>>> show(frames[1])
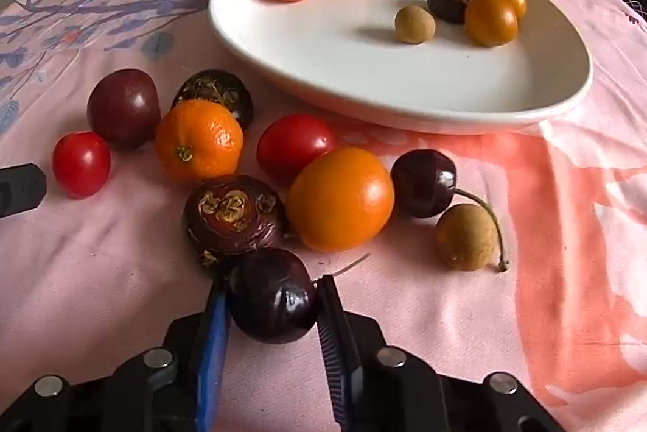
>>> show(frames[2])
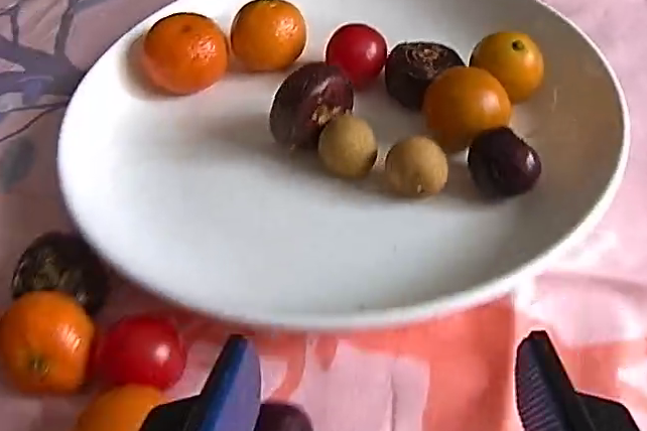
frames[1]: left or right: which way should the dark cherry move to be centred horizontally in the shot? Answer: Left.
